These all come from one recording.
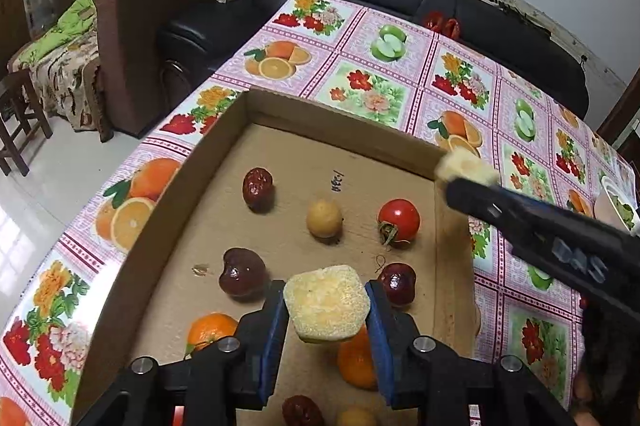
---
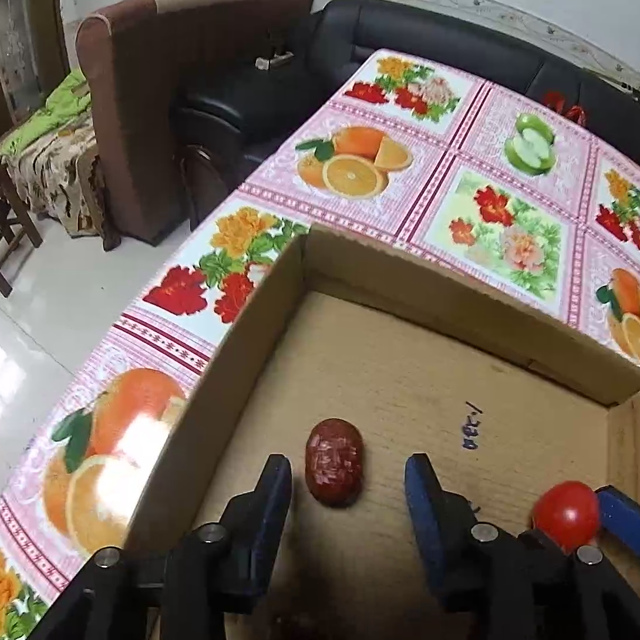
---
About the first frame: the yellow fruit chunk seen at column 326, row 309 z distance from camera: 10 centimeters
